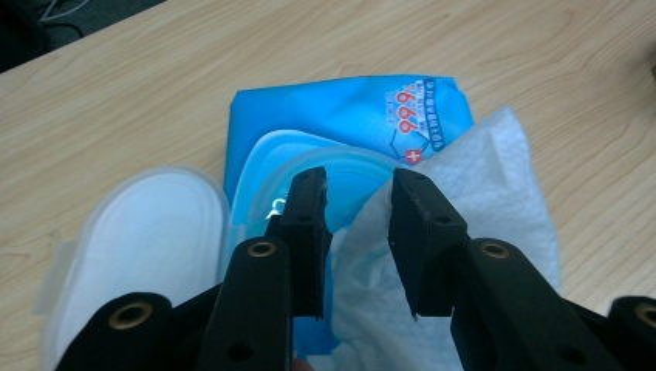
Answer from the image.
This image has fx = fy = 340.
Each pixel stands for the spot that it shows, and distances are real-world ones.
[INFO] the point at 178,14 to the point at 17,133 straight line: 16.5 cm
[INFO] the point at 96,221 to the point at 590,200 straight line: 29.5 cm
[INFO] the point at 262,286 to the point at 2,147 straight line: 30.6 cm
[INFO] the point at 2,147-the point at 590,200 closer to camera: the point at 590,200
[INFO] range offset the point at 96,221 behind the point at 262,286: 14.8 cm
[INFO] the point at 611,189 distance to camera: 19.1 cm
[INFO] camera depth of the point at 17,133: 25.8 cm
